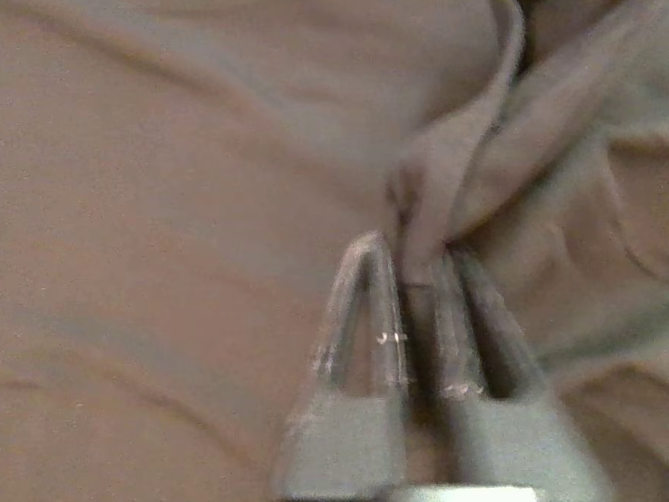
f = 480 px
Input: Check whether the spot at 655,141 lies at a greater depth than the garment at 109,201. Reply YES or NO.
Output: NO
Input: Camera-to-spot at 516,224 range, in inches? Tell me briefly.
Output: Its depth is about 5.6 inches.
Input: Say which is nearer to the lens: the spot at 633,20 or the spot at 190,39. Tell me briefly.
Output: It looks like the spot at 633,20 is nearer.
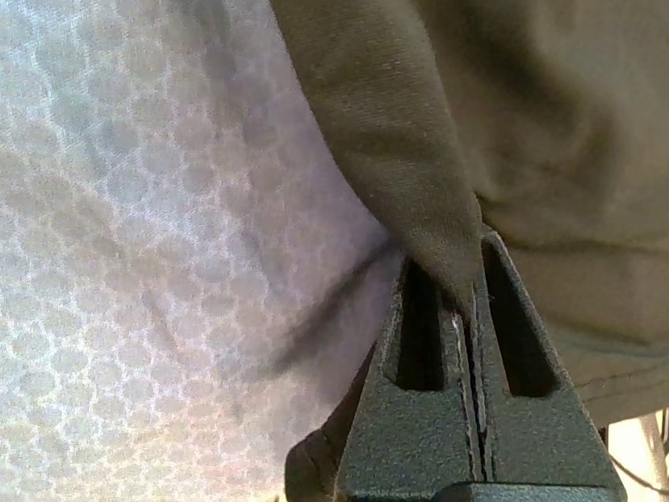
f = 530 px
Input: Check whether the spot at 48,111 lies at a greater depth than the spot at 580,320. Reply YES or NO.
Output: NO
Input: Camera-to-spot at 250,257 range, in inches? Tell me briefly.
Output: Its depth is about 4.8 inches.
